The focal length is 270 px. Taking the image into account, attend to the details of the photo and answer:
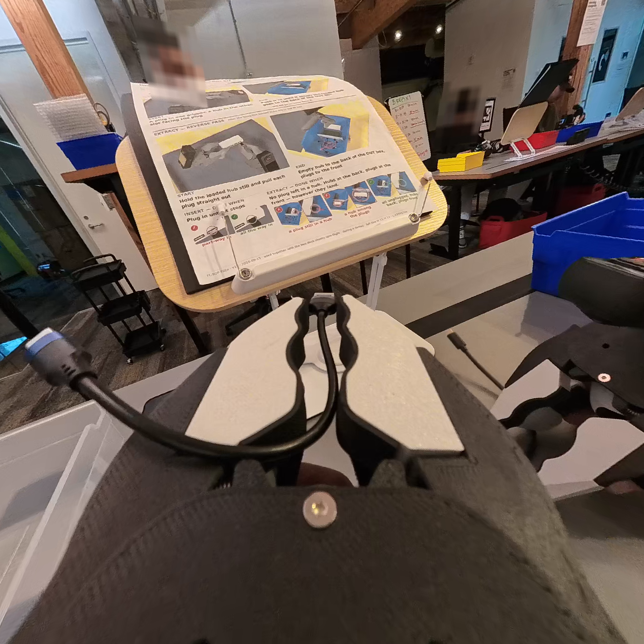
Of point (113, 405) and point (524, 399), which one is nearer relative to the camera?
point (113, 405)

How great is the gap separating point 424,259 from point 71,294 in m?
4.775

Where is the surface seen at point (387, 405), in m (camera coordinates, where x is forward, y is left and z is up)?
(0.073, -0.018, -0.022)

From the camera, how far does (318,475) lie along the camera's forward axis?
0.246 m

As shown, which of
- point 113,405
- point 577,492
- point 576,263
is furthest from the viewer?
point 577,492

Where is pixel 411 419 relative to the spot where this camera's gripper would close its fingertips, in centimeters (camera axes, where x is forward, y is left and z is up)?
(-7.3, -2.3, -3.6)

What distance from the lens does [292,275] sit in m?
0.271

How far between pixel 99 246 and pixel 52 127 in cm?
271.0

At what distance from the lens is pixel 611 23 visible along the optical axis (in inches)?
194.50

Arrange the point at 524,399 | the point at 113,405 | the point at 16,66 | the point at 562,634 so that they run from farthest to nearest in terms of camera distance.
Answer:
the point at 16,66, the point at 524,399, the point at 113,405, the point at 562,634

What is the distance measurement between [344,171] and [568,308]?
371 millimetres

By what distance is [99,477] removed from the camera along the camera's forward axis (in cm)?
22.9

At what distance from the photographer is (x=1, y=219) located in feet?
10.167

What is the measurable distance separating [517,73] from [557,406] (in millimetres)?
7434

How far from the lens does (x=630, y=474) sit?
15.6 centimetres

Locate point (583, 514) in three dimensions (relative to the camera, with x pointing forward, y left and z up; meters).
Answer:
(0.195, -0.189, -0.139)

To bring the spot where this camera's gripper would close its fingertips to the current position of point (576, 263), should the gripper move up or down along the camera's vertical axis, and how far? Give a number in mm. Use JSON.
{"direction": "up", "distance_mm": 22}

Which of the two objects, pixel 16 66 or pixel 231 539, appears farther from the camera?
pixel 16 66

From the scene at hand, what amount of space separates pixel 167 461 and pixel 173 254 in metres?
0.247

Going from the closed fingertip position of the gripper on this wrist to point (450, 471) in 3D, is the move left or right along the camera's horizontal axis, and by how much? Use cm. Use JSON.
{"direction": "right", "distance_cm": 2.8}

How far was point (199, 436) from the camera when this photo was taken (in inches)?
2.58

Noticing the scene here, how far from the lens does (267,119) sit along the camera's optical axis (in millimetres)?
327

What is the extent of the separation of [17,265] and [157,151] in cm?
529.1

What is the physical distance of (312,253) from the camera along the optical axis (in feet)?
0.852

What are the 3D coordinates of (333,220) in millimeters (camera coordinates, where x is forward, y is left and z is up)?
(292, -12, 109)

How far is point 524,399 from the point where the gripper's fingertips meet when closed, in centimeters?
19.4

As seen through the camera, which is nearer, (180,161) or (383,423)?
(383,423)
